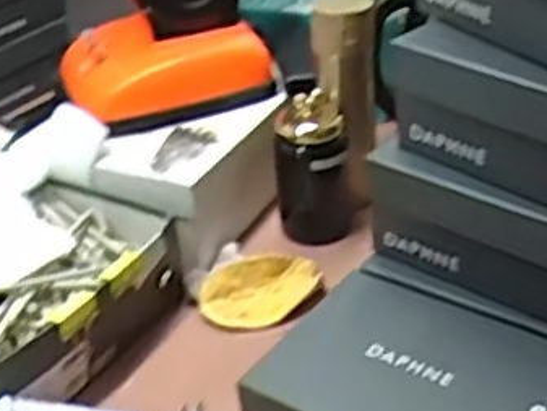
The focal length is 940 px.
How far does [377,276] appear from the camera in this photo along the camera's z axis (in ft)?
2.58

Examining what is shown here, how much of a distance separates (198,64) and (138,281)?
0.946 feet

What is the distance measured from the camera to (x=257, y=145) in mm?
998

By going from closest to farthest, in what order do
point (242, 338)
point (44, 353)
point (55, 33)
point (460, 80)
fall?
point (460, 80)
point (44, 353)
point (242, 338)
point (55, 33)

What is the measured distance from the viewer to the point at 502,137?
679mm

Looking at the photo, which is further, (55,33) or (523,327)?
(55,33)

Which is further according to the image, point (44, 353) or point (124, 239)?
point (124, 239)

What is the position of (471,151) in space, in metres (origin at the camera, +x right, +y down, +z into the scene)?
(0.152, -0.041, 0.713)

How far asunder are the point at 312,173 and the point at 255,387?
0.32 m

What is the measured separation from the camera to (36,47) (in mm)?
1264

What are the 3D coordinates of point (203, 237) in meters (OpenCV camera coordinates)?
(-0.068, 0.031, 0.934)

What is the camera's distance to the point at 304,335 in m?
0.73

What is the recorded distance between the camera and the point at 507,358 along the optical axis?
697 mm

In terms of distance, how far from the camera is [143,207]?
924 millimetres

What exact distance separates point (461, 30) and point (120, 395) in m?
0.43

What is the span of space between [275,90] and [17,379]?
0.44 m

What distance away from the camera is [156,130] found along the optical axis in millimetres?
978

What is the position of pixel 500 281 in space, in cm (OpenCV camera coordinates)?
(17.8, 6.0, 72.9)

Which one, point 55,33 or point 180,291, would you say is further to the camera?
point 55,33

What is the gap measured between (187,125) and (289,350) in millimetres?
349

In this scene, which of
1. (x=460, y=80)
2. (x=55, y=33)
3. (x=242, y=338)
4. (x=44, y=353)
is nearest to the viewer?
(x=460, y=80)

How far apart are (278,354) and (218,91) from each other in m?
0.42

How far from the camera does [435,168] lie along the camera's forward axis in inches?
28.75
